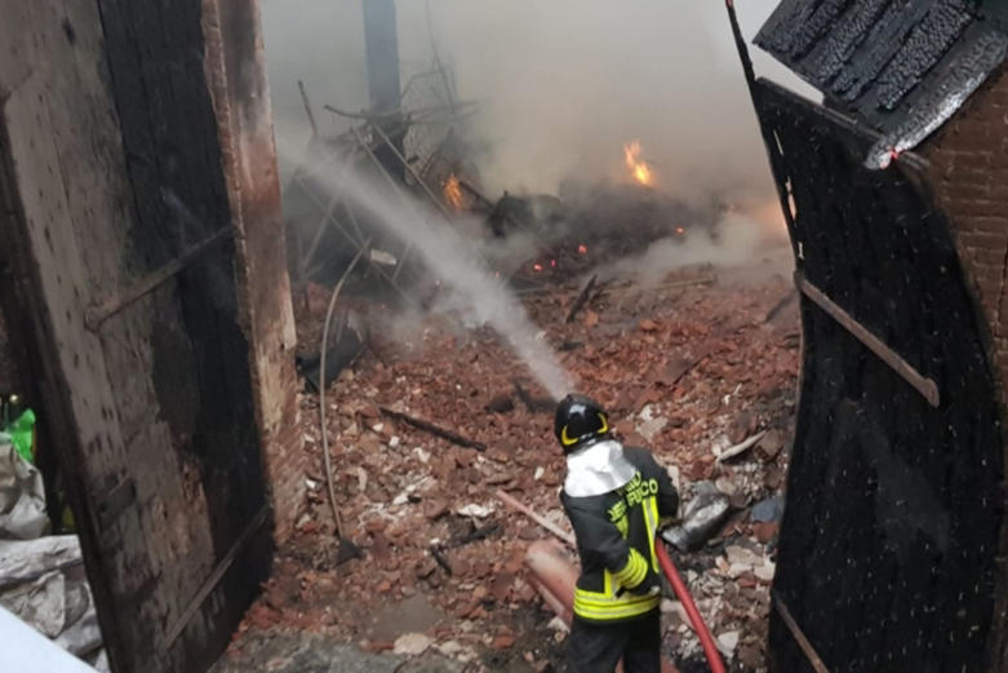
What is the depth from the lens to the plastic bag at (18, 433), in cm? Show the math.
Opposite edges: (27, 408), (25, 461)
Actual size parallel to the image plane ≈ 31.6 cm
Size in pixels = √((27 - 25)² + (461 - 408)²) = 53 px
Focal length ≈ 970 px
Distance = focal length × actual size / size in pixels = 970 × 31.6 / 53 = 578.3 cm
